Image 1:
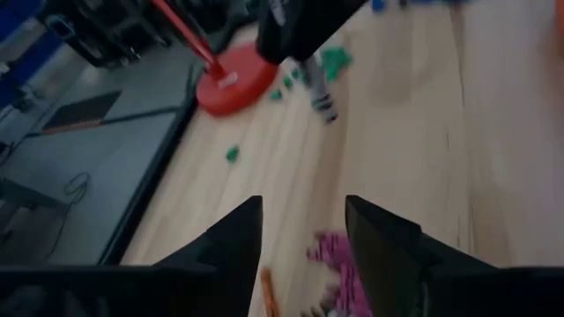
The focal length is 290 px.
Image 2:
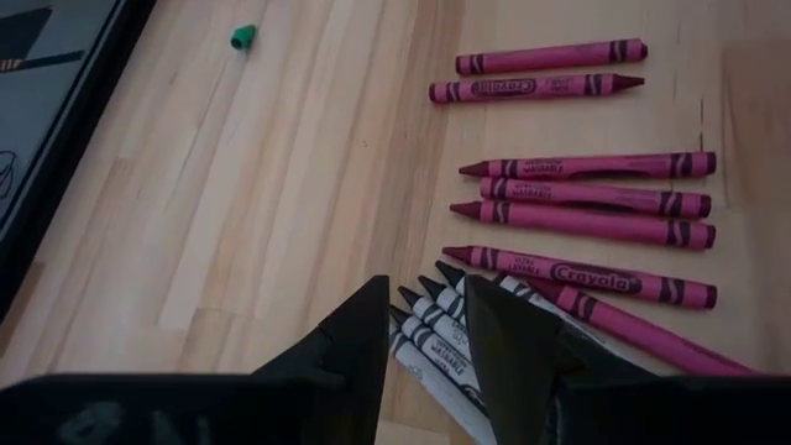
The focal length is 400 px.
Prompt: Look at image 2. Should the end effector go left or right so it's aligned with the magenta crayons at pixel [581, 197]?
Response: Right

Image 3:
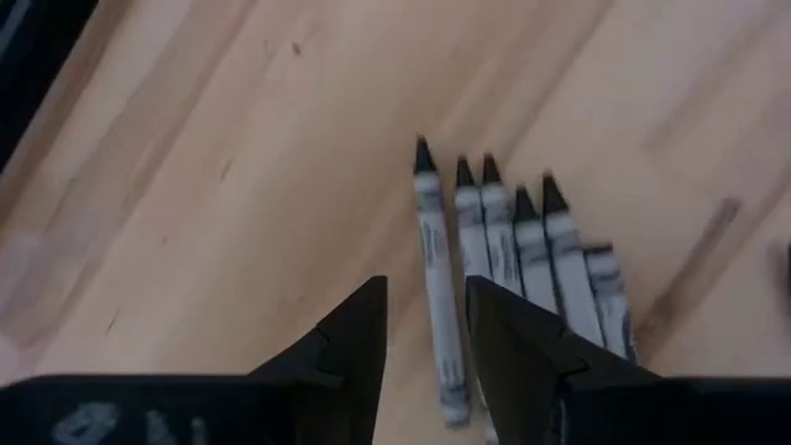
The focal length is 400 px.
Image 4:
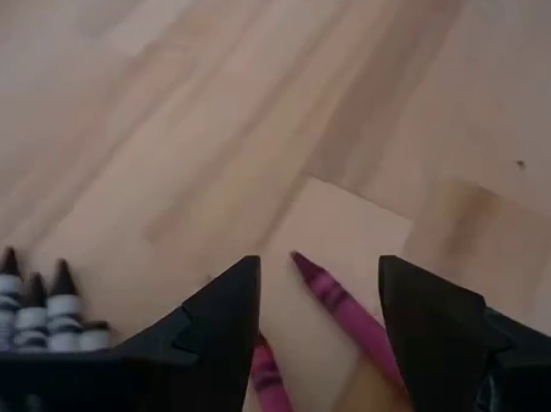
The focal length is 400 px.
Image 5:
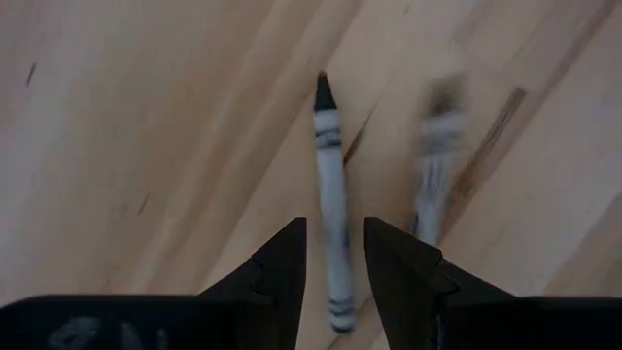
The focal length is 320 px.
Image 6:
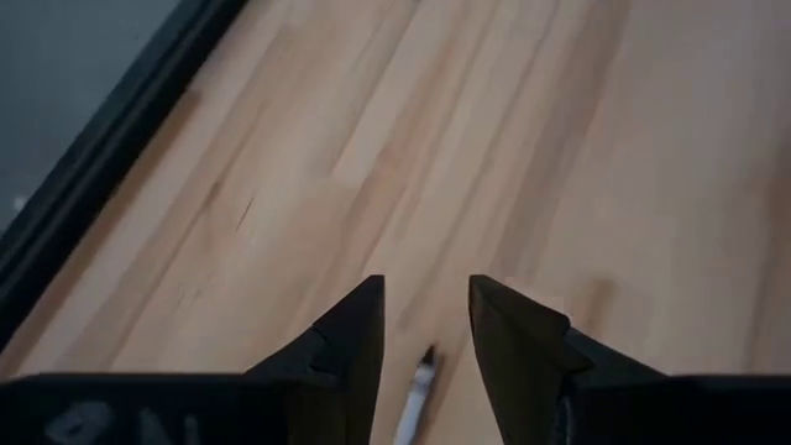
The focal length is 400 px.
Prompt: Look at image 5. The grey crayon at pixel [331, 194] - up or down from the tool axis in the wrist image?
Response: Up

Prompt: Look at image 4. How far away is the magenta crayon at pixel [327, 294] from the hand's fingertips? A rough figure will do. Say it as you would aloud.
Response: One inch

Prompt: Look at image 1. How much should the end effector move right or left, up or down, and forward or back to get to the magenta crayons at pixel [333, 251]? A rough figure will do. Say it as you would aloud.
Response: Right by one inch, then down by four inches, then forward by four inches

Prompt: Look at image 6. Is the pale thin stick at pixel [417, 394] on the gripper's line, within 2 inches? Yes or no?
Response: No

